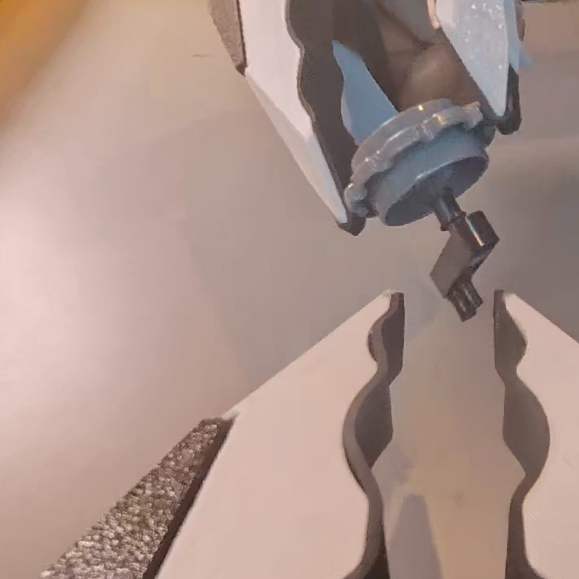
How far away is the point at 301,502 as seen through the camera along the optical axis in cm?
8.0

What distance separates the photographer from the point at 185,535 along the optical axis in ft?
0.260

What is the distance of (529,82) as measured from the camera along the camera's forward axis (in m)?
0.368

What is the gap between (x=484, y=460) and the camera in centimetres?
20.0

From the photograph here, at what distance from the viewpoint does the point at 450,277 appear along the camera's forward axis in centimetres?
14.8

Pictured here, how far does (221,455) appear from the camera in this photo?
92 millimetres
